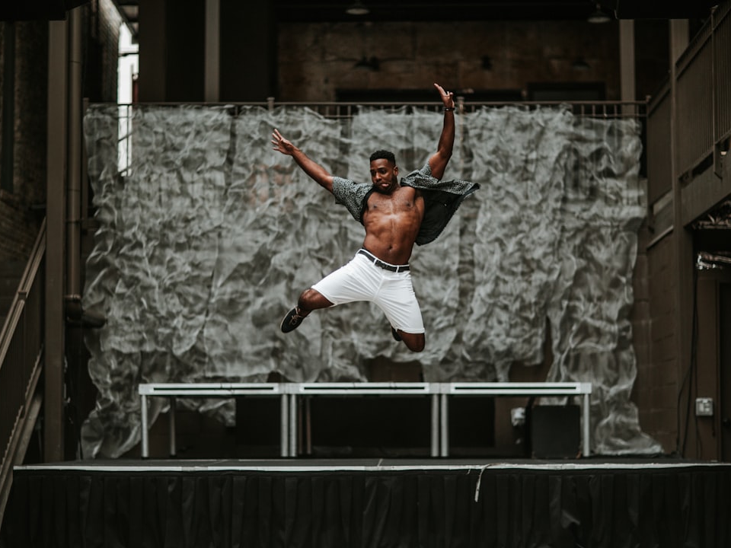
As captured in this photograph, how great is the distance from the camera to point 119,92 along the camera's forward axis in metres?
19.5

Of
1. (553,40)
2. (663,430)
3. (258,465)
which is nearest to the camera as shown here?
(258,465)

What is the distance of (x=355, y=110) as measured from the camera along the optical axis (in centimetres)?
1502

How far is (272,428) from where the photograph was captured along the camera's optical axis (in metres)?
12.6

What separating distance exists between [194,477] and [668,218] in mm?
5762

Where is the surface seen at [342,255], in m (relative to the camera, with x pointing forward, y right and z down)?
(11.93, -0.24, -0.19)

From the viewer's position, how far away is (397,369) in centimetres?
1206

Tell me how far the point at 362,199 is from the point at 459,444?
591 cm

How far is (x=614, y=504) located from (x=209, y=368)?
5.20 meters

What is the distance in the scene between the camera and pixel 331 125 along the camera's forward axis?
12160 millimetres

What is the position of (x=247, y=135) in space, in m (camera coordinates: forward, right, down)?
(12.14, -1.24, -1.45)

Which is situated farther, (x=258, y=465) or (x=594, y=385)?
(x=594, y=385)

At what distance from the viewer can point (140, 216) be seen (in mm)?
12005

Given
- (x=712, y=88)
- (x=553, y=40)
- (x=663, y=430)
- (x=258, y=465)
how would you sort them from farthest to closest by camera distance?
(x=553, y=40), (x=663, y=430), (x=712, y=88), (x=258, y=465)

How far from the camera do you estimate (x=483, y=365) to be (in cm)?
1176

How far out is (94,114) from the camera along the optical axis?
12.2 m

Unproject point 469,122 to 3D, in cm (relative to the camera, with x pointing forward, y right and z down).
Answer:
(1207, 109, -159)

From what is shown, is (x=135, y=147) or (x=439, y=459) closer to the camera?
(x=439, y=459)

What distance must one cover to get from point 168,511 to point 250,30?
7.96 metres

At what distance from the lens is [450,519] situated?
7.80m

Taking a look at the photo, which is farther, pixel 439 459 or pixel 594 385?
pixel 594 385

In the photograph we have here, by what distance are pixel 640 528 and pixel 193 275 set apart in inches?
227

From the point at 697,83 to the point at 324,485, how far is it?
16.8ft
